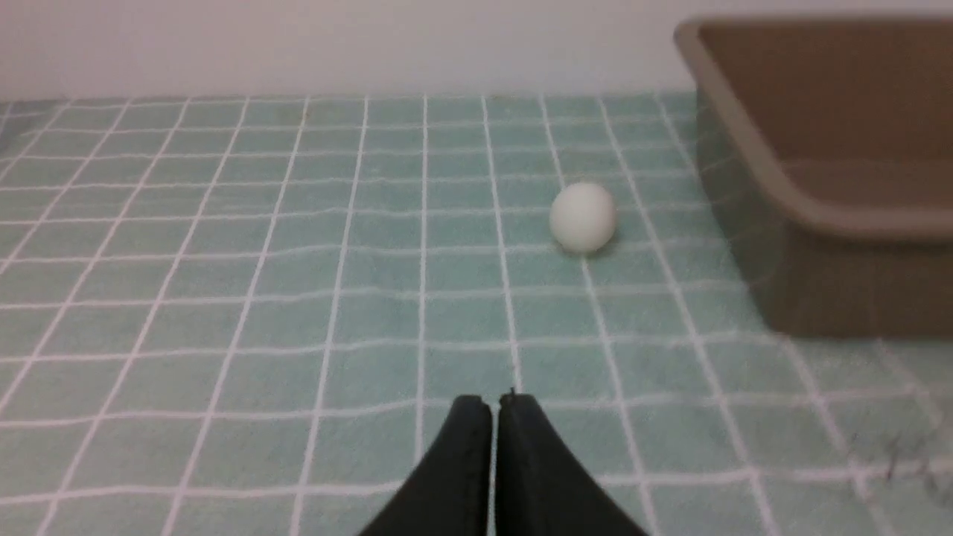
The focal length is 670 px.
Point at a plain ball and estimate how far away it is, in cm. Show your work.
Pixel: (584, 205)
Edges: (582, 182), (582, 253)
Apparent size = 253 - 182 = 71 px
Real size ~ 4.1 cm
Depth = focal length * real size / apparent size = 670 * 4.1 / 71 = 38.7 cm
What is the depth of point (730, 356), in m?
0.344
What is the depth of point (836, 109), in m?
0.460
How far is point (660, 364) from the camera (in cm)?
33.8
